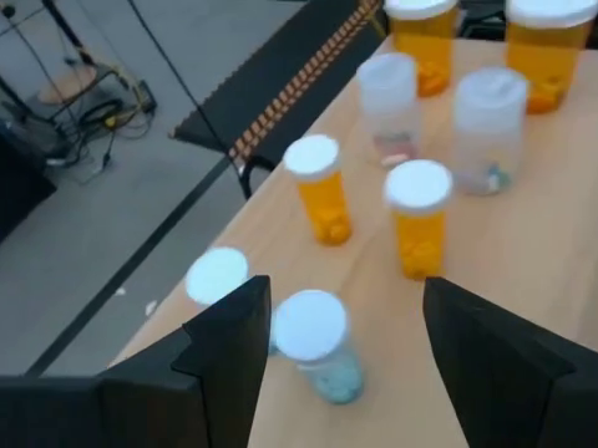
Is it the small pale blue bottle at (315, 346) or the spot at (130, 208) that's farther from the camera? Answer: the spot at (130, 208)
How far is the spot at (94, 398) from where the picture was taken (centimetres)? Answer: 3.6 cm
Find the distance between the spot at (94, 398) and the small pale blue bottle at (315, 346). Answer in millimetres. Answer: 103 mm
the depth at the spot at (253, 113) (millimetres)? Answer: 2060 mm
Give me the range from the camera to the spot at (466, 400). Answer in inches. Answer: 3.2 in
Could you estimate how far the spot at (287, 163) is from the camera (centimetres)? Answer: 19.2 cm
